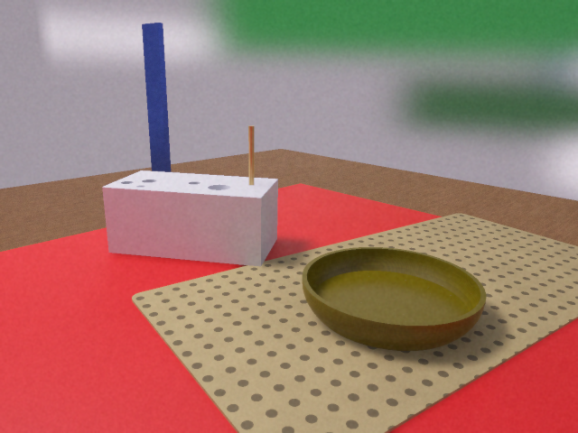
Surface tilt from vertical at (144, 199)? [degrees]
0

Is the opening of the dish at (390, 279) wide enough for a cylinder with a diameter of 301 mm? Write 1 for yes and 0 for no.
0

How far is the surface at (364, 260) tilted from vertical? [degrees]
16

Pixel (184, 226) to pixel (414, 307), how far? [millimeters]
239

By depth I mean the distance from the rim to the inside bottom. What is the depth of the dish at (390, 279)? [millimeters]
21

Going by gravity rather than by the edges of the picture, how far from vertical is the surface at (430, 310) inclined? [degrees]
90

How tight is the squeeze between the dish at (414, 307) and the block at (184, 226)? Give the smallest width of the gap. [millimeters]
67

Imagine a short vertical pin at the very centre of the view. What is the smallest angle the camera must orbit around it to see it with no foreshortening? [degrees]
17

